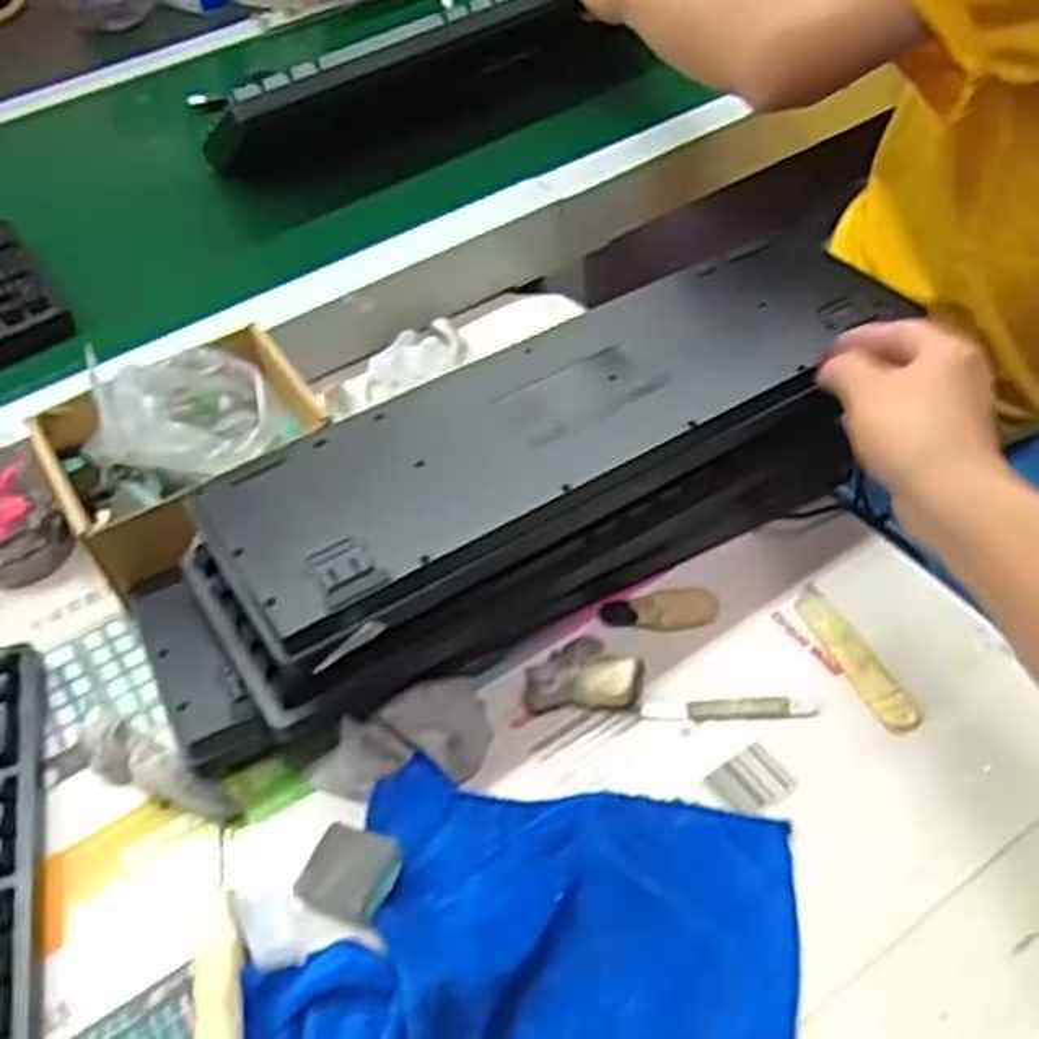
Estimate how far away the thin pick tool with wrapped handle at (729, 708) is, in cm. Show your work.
Opposite edges: (638, 713), (817, 706)
Real span ~ 9.9 cm
Span in the image = sqrt((817 - 638)**2 + (713 - 706)**2) = 179 px
Focal length ~ 1030 px
Distance from the camera = focal length * real span / span in the image = 1030 * 9.9 / 179 = 57.0 cm
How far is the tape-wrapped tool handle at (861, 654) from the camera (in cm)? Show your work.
Opposite edges: (800, 591), (912, 730)
Real span ~ 10.2 cm
Span in the image = sqrt((912 - 800)**2 + (730 - 591)**2) = 179 px
Distance from the camera = focal length * real span / span in the image = 1030 * 10.2 / 179 = 58.7 cm
